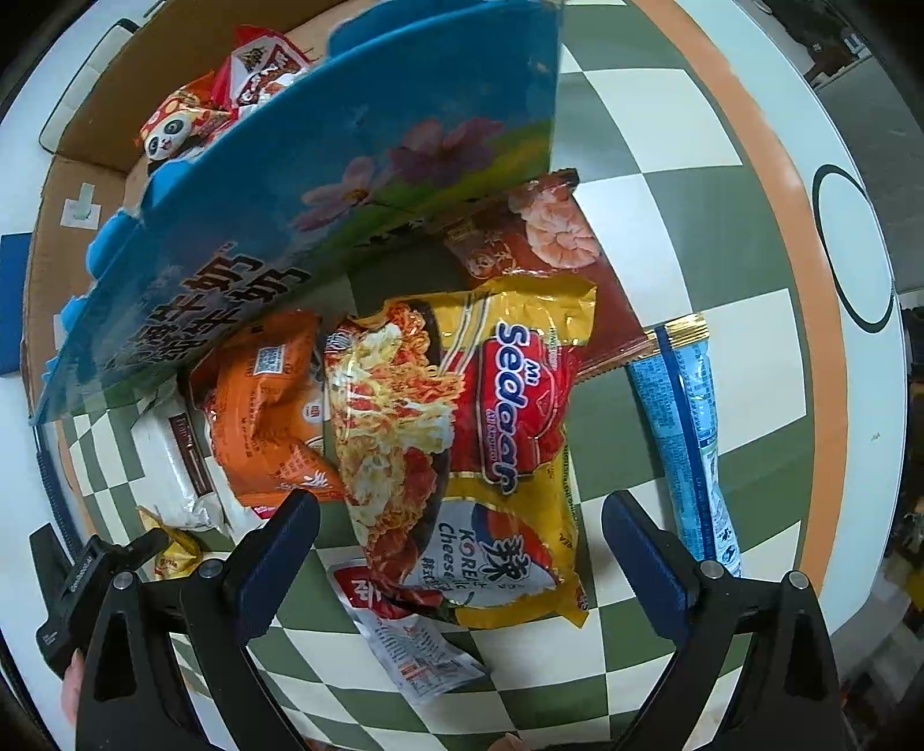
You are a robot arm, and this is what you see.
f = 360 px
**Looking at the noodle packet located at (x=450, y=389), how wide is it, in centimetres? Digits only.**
9.8

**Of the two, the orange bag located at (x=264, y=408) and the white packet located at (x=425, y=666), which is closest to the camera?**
orange bag

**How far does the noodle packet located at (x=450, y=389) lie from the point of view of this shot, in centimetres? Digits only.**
13.5

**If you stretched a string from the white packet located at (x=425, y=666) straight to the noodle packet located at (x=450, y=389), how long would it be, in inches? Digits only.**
7.5

